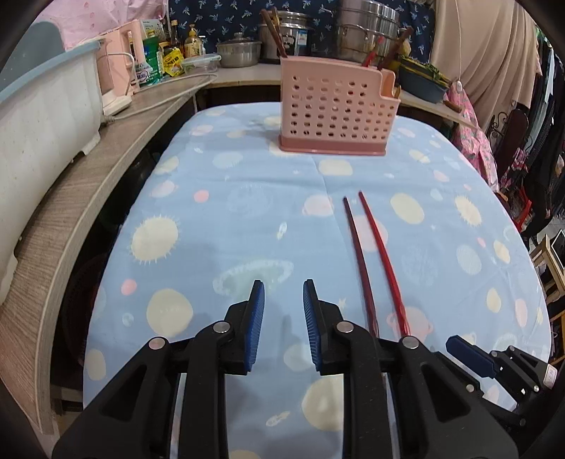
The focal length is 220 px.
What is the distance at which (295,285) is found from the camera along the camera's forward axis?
0.624 feet

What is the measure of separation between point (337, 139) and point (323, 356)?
12.21 inches

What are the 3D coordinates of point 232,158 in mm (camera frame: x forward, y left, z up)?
(309, 76, 105)

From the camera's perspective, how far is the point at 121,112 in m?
0.34

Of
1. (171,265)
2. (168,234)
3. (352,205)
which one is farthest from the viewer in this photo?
(352,205)

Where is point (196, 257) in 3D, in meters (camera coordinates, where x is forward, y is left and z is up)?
(0.204, 0.087, -0.028)

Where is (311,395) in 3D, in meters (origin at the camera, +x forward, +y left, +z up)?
(0.130, -0.022, -0.128)

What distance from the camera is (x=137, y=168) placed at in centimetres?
41.5

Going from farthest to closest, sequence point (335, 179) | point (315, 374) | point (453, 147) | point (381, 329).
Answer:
point (453, 147) > point (335, 179) > point (381, 329) > point (315, 374)

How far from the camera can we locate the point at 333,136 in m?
0.30

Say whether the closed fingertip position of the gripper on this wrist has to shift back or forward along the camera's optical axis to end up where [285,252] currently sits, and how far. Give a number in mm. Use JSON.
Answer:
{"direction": "forward", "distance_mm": 80}

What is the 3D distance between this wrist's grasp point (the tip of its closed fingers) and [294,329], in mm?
60

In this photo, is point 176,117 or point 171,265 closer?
point 171,265

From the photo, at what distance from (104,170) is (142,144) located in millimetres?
78

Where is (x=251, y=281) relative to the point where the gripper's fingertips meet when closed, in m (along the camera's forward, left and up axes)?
(0.061, 0.028, -0.012)

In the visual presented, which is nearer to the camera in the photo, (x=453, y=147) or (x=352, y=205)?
(x=352, y=205)

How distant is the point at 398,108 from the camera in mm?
678

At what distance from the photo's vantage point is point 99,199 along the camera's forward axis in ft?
0.57

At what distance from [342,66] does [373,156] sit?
0.527ft

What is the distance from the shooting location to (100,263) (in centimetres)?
38.1

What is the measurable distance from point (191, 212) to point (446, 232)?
0.33 m

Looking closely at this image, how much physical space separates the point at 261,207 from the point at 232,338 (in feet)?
0.61

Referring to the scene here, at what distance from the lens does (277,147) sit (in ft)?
1.08

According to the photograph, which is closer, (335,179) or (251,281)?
(251,281)

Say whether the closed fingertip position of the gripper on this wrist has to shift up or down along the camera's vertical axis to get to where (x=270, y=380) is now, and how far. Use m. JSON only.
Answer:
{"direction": "down", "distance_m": 0.082}

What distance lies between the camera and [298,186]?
0.888ft

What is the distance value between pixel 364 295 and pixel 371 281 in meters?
0.02
